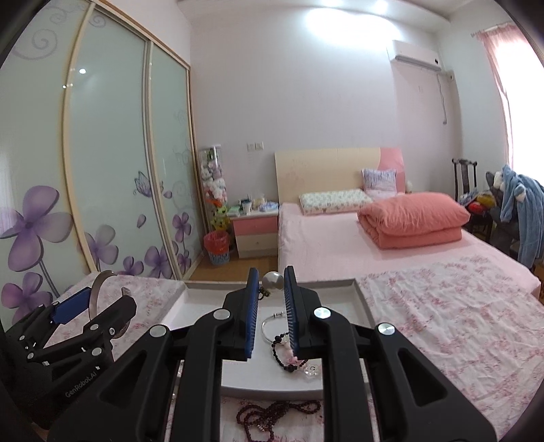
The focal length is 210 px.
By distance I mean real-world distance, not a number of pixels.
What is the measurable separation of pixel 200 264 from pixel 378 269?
68.26 inches

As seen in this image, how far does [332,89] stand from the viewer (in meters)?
1.919

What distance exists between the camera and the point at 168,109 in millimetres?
1581

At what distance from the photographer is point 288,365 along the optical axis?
214 millimetres

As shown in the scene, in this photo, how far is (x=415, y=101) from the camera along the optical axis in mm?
1847

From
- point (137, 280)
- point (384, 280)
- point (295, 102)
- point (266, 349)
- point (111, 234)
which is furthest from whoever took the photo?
point (295, 102)

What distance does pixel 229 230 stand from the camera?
2178 mm

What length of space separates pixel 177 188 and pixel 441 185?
3.192 meters

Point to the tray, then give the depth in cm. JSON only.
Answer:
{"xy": [272, 391], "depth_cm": 15.9}

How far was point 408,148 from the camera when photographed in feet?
6.682

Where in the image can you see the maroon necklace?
(269, 417)

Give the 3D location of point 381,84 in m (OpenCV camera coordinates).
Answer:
(1.302, -1.611, 1.838)

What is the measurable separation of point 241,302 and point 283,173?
2131mm

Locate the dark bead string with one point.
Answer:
(286, 354)

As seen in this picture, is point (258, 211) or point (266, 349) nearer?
point (266, 349)

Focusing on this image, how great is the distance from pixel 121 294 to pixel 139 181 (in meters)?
1.152

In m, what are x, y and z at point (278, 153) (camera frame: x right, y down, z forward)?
(0.067, -0.703, 2.107)

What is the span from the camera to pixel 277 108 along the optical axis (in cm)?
202.5

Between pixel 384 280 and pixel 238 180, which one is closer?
pixel 384 280

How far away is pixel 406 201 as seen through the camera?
1117 millimetres
